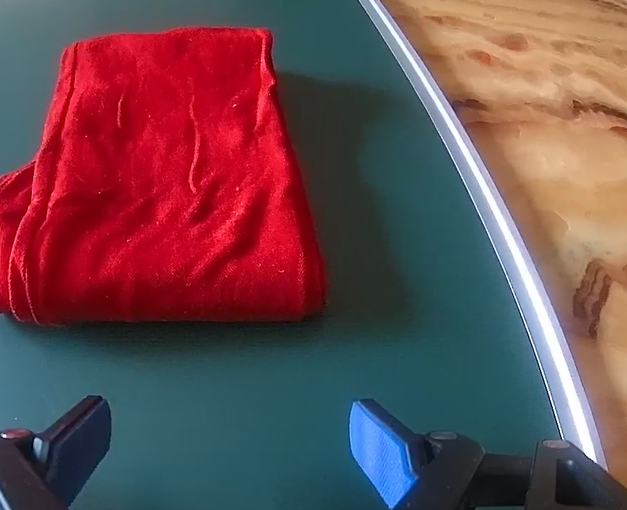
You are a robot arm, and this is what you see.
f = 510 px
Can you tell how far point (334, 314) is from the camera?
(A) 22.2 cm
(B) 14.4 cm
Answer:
(A)
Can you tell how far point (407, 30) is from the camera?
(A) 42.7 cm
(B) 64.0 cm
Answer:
(A)
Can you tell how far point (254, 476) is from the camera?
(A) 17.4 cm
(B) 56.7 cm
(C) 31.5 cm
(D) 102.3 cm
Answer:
(A)
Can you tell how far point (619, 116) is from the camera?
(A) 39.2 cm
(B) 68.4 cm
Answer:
(A)
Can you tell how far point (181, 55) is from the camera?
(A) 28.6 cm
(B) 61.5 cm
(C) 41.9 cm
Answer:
(A)
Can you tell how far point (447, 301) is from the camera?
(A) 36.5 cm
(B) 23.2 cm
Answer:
(B)
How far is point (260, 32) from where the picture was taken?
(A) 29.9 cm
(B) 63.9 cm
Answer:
(A)
